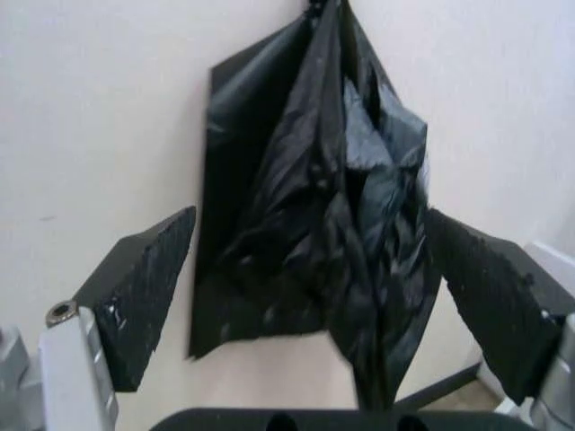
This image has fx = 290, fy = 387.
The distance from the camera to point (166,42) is 0.30m.
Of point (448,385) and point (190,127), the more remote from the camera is point (448,385).
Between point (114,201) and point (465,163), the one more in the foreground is point (114,201).
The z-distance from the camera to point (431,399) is 0.92m.
